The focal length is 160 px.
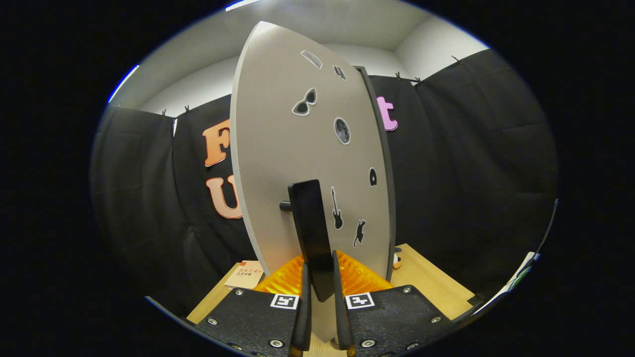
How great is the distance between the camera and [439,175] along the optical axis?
0.832m

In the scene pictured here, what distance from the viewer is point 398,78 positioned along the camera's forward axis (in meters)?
0.795

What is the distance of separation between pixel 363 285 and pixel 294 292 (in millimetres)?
44

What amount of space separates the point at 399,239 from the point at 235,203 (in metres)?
0.994

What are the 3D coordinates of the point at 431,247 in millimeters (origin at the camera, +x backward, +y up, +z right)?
(-872, -505, 766)

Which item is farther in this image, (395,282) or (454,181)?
(454,181)

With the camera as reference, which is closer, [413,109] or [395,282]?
[395,282]

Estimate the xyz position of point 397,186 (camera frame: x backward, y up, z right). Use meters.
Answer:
(-0.861, -0.011, 0.427)

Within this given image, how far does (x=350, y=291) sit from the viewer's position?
0.079 meters

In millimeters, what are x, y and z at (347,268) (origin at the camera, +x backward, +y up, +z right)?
(-110, -75, 20)

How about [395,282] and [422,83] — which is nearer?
[395,282]

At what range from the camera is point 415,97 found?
79.8cm

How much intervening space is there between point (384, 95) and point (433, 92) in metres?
0.357

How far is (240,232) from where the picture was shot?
0.788 m

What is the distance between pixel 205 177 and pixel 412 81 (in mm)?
1533

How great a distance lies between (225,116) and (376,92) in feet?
3.063

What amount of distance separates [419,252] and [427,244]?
8.8 cm

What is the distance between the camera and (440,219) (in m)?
0.850

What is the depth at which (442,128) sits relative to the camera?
2.411ft

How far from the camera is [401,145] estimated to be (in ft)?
2.753

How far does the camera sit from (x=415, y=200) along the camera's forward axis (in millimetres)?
859
